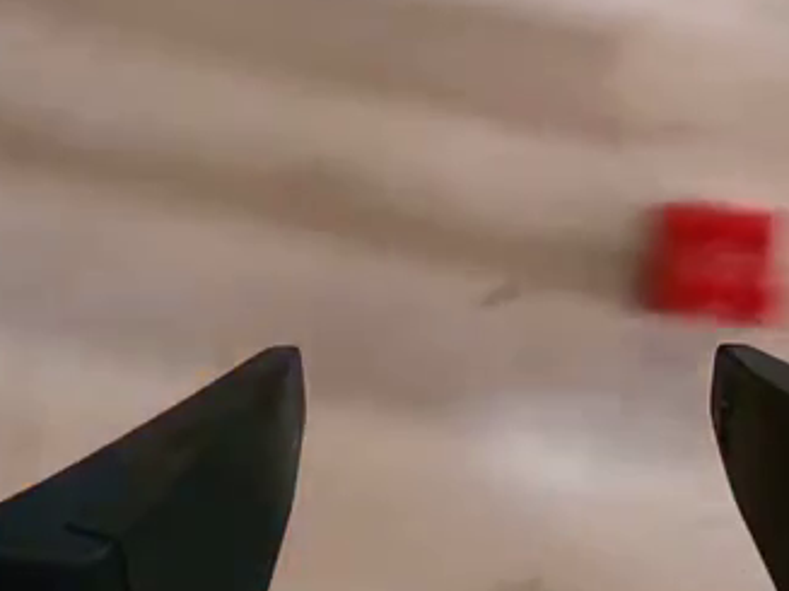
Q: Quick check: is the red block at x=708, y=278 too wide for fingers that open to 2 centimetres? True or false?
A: true
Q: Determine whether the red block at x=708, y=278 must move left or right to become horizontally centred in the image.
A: left
